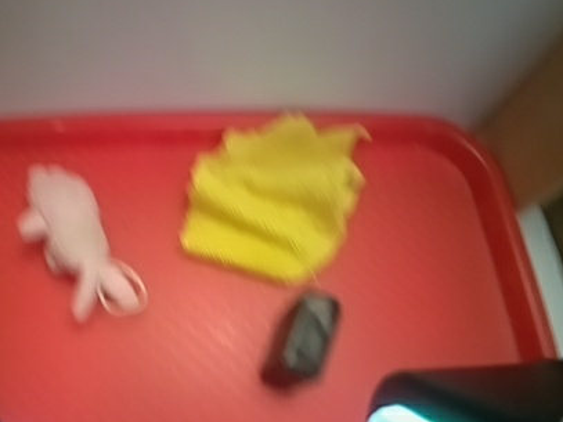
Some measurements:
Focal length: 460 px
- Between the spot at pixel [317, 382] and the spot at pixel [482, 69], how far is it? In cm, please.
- roughly 23.5 cm
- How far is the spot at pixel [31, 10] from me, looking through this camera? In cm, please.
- roughly 23.5 cm
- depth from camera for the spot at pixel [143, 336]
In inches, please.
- roughly 10.1 in
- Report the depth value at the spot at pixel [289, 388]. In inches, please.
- roughly 10.3 in
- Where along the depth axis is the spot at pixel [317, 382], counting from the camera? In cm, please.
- roughly 26.9 cm
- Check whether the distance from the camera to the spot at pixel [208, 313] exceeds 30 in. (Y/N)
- N
